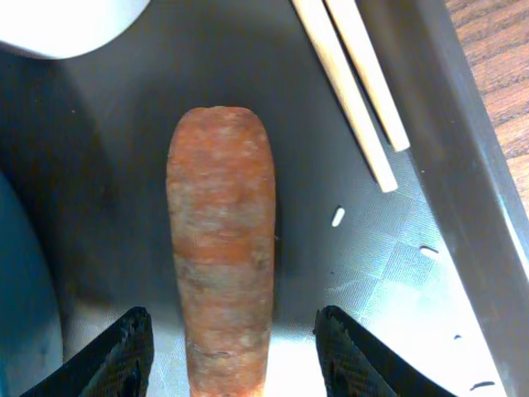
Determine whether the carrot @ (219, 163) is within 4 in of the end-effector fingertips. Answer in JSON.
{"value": true}
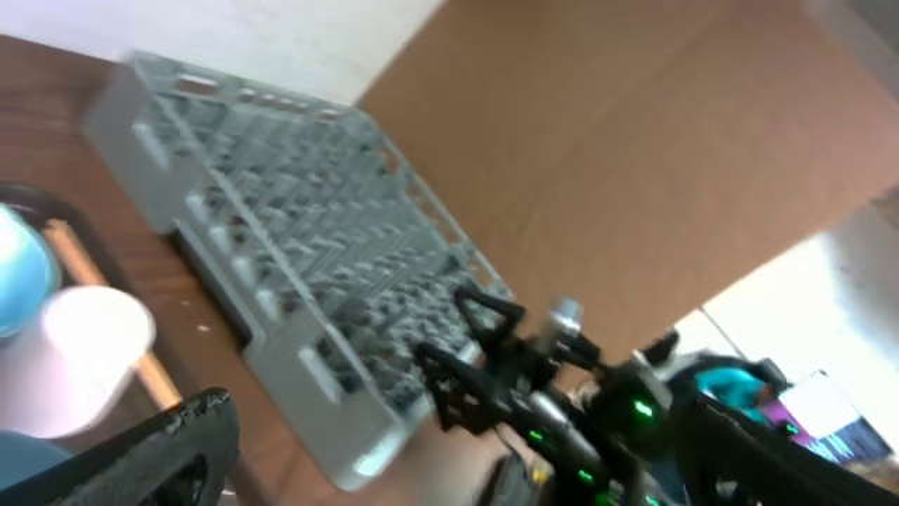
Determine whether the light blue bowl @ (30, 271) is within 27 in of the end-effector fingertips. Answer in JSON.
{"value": true}
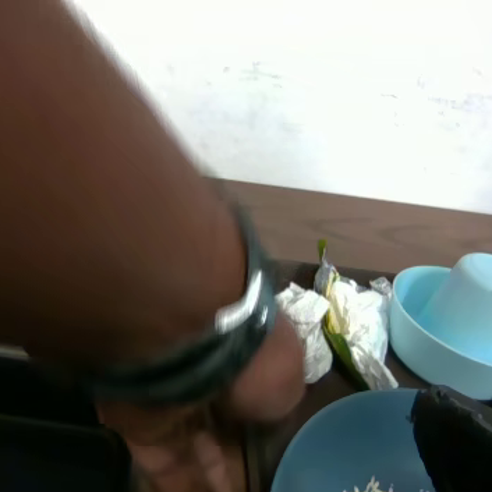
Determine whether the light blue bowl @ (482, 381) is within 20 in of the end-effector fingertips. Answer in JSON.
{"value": true}
